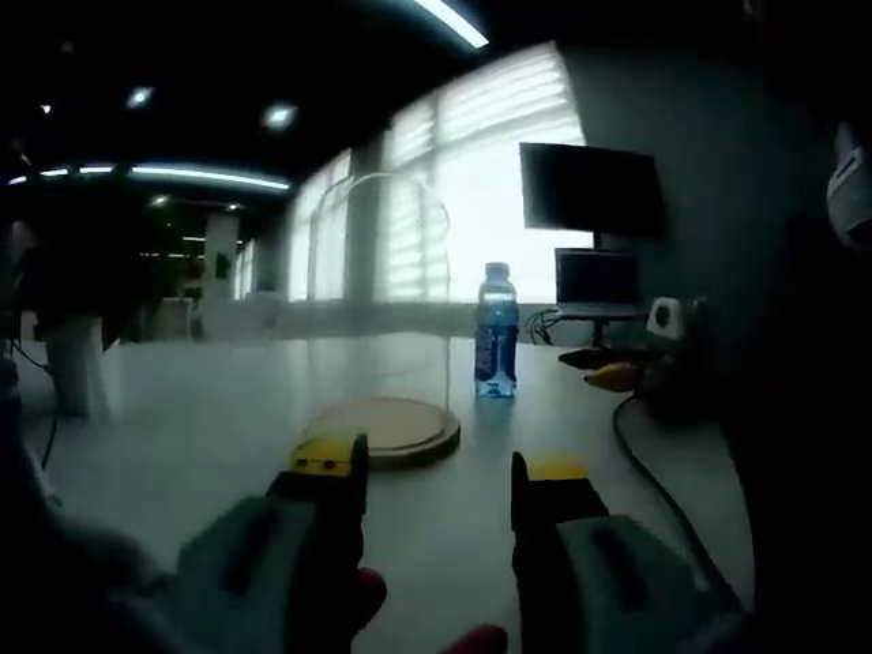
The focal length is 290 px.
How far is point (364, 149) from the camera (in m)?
2.598
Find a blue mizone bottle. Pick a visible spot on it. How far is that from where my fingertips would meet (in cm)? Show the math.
Where the fingertips would meet: pixel (436, 426), depth ≈ 12.4 cm
Blue mizone bottle: pixel (497, 299), depth ≈ 44.5 cm
Ahead = object depth − fingertip depth = 44.5 − 12.4 = 32.1 cm
Right of the fingertips ≈ 9.1 cm
Down from the fingertips ≈ -7.6 cm
Distance = √(ahead² + right² + down²) = √(32.1² + 9.1² + (-7.6)²) = 34.2 cm
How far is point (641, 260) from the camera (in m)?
1.057
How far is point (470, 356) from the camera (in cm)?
83.5
